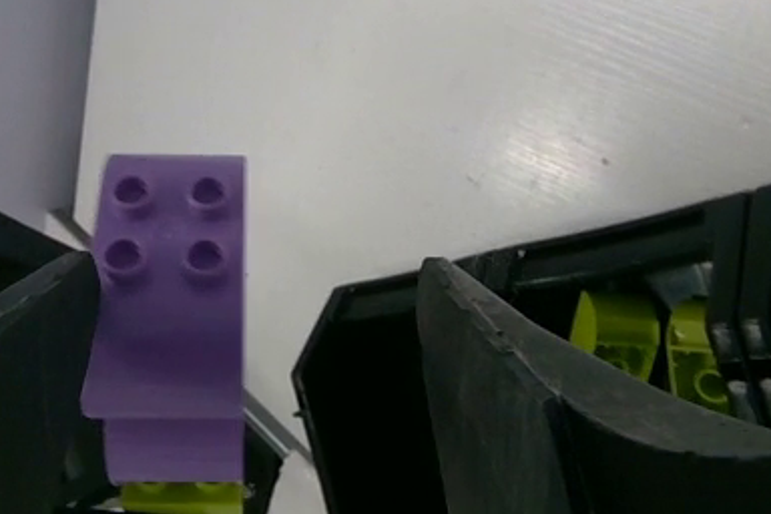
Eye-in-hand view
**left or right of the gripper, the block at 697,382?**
right

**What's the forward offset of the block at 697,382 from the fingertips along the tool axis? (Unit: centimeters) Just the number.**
5.9

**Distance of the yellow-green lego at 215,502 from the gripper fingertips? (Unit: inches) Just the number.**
3.5

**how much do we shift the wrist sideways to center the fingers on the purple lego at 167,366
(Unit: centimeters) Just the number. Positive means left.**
1.8

